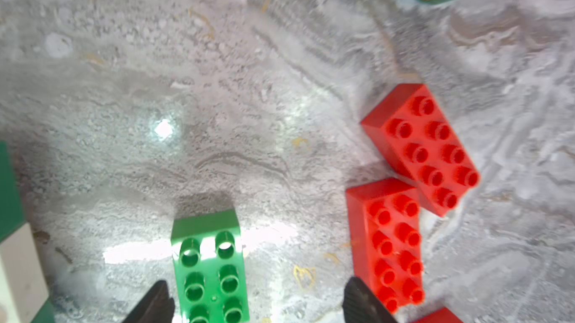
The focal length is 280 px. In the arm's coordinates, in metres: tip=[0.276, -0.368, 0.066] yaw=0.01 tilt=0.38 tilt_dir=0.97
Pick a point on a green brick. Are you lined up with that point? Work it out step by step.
Green brick: at (207, 243)
Going straight down, the gripper lands at: (241, 233)
Gap right in the image ≈ -0.015 m
Gap up in the image ≈ -0.003 m
Image right, in the arm's axes = (cos(yaw), sin(yaw)) = (cos(0.01), sin(0.01)) = (1.000, 0.010)
Image up, in the arm's axes = (-sin(yaw), cos(yaw)) = (-0.010, 1.000)
Move = gap right × image right + gap up × image up = -0.015 × (1.000, 0.010) + (-0.003) × (-0.010, 1.000) = (-0.015, -0.003) m
New position = tip + move = (0.276, -0.368) + (-0.015, -0.003) = (0.261, -0.371) m
Distance to move = √((-0.015)² + (-0.003)²) = 0.015 m
Lined up (within 0.02 m)? 0.015 < 0.02, so yes
